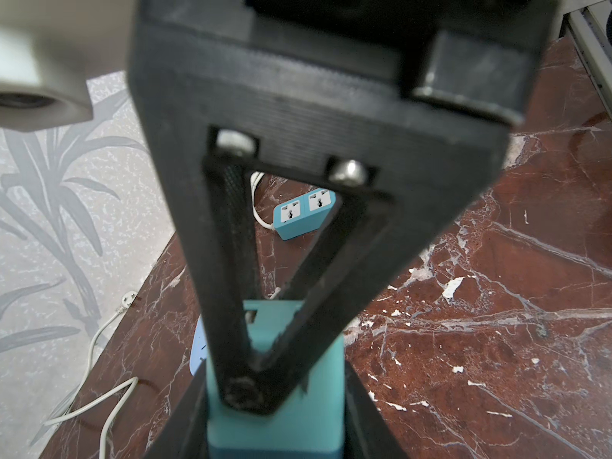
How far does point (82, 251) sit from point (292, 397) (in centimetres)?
57.9

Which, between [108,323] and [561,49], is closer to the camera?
[561,49]

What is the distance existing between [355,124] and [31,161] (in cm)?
61.0

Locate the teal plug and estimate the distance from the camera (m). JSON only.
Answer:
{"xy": [276, 432], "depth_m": 0.073}

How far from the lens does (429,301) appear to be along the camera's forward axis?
28.3 centimetres

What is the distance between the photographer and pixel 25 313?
389mm

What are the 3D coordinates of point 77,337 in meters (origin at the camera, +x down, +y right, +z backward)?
(0.191, -0.434, -0.448)

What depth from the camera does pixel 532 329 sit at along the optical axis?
0.239 meters

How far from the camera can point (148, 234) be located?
0.572 meters

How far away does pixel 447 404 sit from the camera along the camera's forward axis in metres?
0.231

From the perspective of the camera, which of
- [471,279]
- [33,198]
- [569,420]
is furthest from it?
[33,198]

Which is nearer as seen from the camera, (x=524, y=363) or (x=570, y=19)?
(x=524, y=363)

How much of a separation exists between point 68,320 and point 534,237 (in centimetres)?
70.2

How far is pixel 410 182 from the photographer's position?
0.044 m

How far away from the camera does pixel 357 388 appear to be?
8.3 centimetres

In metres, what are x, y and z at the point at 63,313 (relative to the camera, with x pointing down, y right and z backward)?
(0.144, -0.445, -0.432)

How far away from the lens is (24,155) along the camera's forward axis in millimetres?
392

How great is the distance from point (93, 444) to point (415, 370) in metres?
0.450
